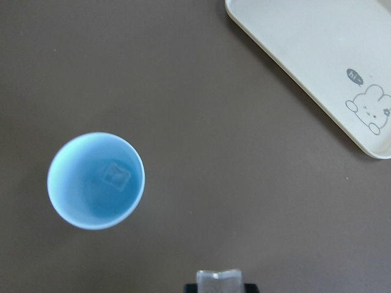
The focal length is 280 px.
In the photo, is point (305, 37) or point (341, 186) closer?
point (341, 186)

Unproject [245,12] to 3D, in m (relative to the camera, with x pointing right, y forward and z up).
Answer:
(0.068, 0.388, 0.183)

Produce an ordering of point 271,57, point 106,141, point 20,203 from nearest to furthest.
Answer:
point 106,141
point 20,203
point 271,57

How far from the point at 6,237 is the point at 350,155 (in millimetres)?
404

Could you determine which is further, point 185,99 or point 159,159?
point 185,99

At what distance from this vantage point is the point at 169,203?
31.5 cm

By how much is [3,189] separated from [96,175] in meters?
0.10

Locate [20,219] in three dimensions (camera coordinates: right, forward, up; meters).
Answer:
(-0.180, 0.290, -0.076)

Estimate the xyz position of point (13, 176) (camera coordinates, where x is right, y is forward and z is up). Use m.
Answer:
(-0.193, 0.298, -0.032)

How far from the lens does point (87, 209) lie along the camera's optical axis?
288 mm

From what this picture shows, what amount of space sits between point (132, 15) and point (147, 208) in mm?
244

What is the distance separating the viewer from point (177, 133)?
33.6 cm

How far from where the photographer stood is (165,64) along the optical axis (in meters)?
0.35

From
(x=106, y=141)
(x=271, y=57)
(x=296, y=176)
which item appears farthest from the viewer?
(x=271, y=57)

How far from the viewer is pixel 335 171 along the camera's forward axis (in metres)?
0.35

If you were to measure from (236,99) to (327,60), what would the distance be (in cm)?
14.6

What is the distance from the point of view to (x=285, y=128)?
1.172ft

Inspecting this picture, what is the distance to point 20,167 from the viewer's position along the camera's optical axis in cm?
30.1

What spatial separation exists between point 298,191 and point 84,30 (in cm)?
32.9

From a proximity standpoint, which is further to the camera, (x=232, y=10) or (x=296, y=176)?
(x=232, y=10)

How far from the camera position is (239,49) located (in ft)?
1.23

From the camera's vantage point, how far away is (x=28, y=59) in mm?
331

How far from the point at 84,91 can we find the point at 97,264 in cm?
19.2
